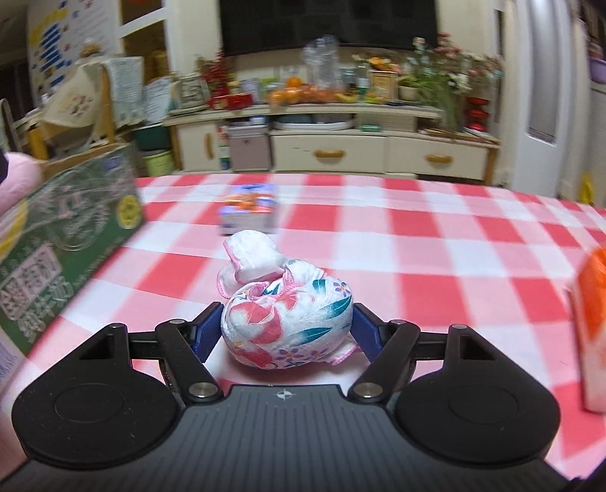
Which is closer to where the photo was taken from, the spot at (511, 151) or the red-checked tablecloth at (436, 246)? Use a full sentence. In the comparison between the spot at (511, 151) and the red-checked tablecloth at (436, 246), the closer to the camera is the red-checked tablecloth at (436, 246).
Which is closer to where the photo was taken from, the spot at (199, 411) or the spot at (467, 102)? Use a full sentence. In the comparison between the spot at (199, 411) and the spot at (467, 102), the closer to the camera is the spot at (199, 411).
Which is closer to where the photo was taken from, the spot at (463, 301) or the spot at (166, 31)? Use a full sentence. In the comparison between the spot at (463, 301) and the spot at (166, 31), the closer to the camera is the spot at (463, 301).
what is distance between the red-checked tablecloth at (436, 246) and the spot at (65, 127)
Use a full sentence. The actual distance between the red-checked tablecloth at (436, 246) and the spot at (65, 127) is close to 165.5 centimetres.
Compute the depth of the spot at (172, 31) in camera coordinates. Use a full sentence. The photo places the spot at (172, 31) at a depth of 121.3 centimetres.
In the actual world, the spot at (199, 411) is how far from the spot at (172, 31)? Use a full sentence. The spot at (199, 411) and the spot at (172, 31) are 182.6 centimetres apart.
